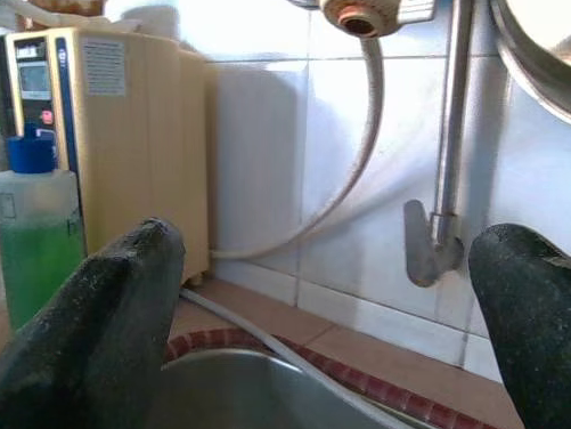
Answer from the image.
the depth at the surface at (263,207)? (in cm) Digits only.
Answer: 52.3
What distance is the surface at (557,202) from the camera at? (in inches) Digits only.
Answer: 13.6
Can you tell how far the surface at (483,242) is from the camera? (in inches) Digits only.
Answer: 3.8
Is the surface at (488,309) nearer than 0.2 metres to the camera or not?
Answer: yep
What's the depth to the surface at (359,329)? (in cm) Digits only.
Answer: 47.4
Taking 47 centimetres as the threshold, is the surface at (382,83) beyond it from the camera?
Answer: nope
